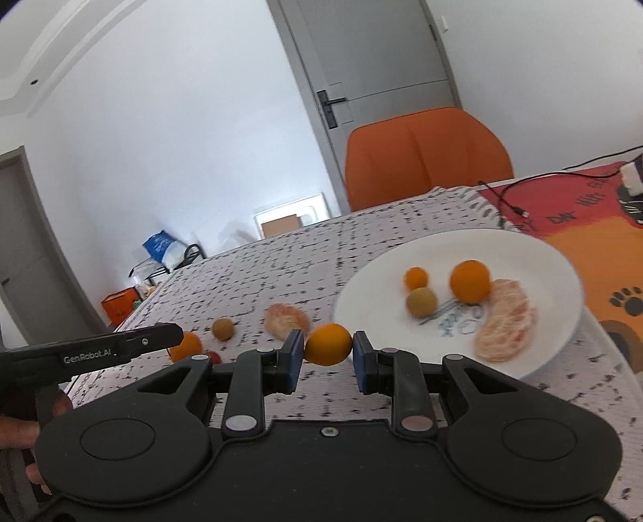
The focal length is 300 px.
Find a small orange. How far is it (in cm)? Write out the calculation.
Position in the image: (328, 344)
Endpoints: (328, 323), (328, 366)
Span in the image = 366 - 323 = 43 px
Real span: about 1.8 cm
Depth = focal length * real span / span in the image = 300 * 1.8 / 43 = 12.6 cm
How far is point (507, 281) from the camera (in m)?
0.225
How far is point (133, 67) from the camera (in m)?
1.380
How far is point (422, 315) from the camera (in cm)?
24.6
